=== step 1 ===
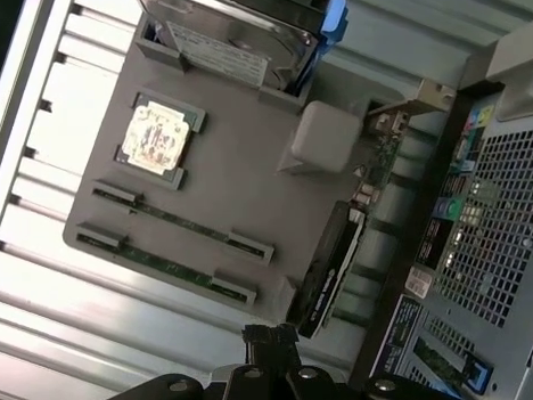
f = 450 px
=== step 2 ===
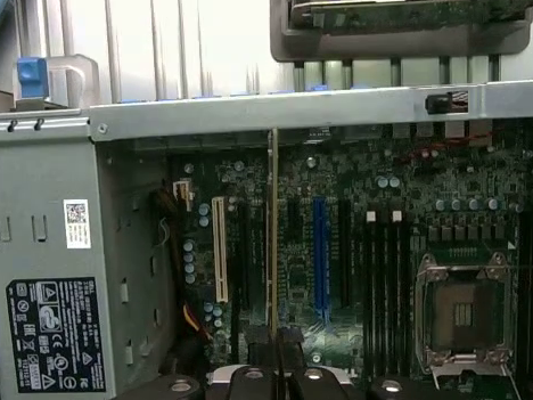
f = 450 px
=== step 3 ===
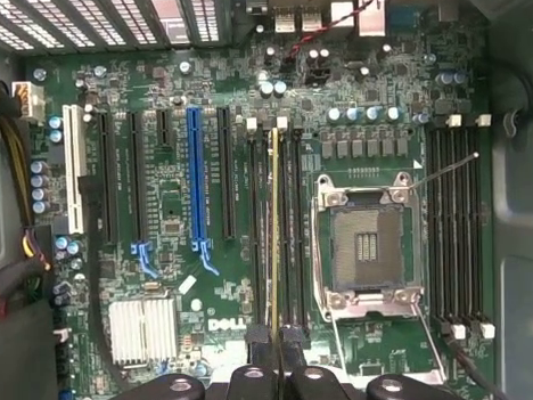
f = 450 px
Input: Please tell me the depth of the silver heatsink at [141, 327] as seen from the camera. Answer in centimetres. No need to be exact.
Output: Roughly 30 cm.
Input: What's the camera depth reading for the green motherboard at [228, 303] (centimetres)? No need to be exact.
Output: Roughly 31 cm.
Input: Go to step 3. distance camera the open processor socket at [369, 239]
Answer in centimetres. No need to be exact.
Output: Roughly 32 cm.
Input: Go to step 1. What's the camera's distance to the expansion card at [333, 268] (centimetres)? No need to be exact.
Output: Roughly 29 cm.
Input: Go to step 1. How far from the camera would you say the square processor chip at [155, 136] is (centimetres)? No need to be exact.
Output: Roughly 33 cm.
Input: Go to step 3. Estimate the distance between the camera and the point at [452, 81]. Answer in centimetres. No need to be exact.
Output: Roughly 32 cm.
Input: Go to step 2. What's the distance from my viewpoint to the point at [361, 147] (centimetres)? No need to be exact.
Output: Roughly 36 cm.
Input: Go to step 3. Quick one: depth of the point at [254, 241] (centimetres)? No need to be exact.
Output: Roughly 31 cm.
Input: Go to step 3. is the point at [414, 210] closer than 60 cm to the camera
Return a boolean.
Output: True
